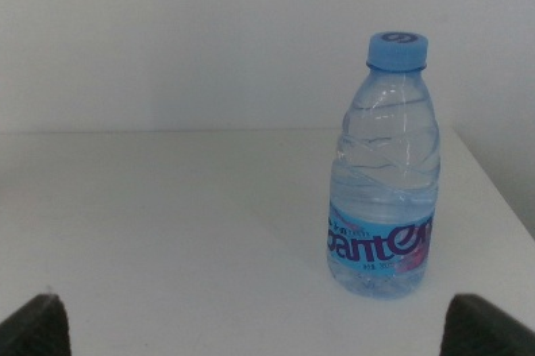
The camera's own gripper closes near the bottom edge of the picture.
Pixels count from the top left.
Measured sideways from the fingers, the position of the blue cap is 3.5 in right.
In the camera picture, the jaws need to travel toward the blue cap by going up.
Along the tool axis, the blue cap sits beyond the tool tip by 9.5 in.
